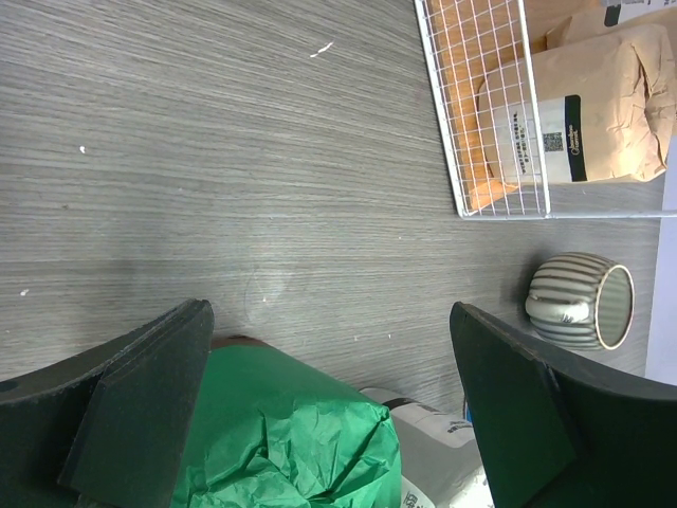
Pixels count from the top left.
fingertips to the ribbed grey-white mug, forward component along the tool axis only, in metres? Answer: Approximately 0.136 m.
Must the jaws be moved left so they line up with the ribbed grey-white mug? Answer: No.
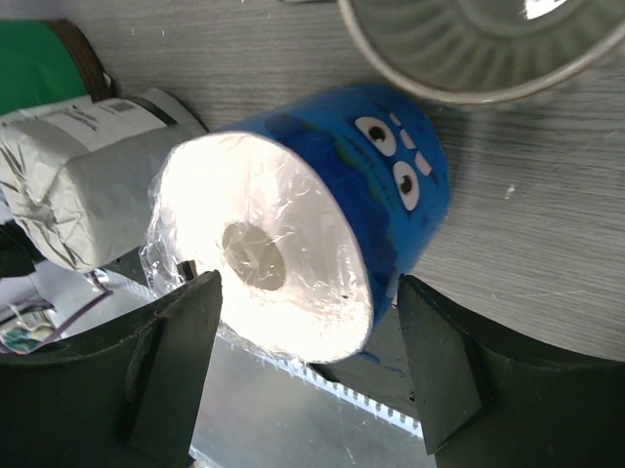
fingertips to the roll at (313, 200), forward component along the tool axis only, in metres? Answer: Approximately 0.006 m.
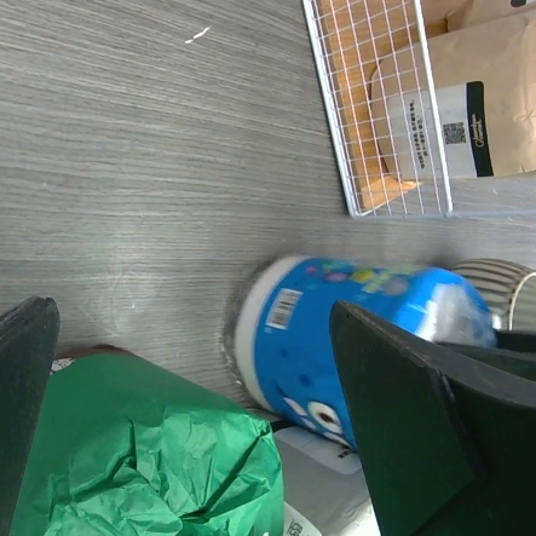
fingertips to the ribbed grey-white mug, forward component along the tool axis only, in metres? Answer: Approximately 0.147 m.
